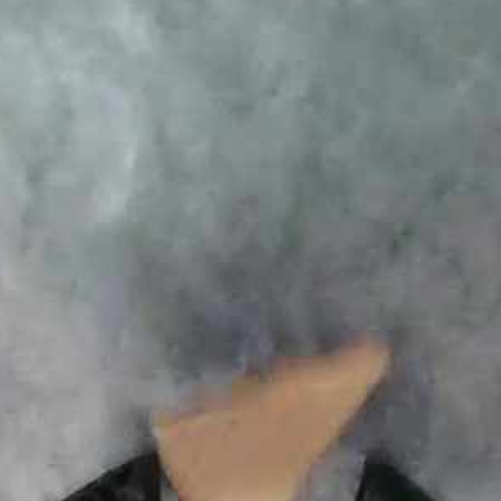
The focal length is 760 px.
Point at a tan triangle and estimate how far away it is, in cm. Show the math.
Pixel: (241, 453)
Opposite edges: (202, 402), (305, 475)
Size in pixels = sqrt((305 - 202)^2 + (475 - 402)^2) = 126 px
Actual size ≈ 1.8 cm
Distance from the camera = focal length * actual size / size in pixels = 760 * 1.8 / 126 = 10.9 cm
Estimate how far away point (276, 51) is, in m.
0.096
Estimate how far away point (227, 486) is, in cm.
11.3
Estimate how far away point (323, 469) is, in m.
0.118
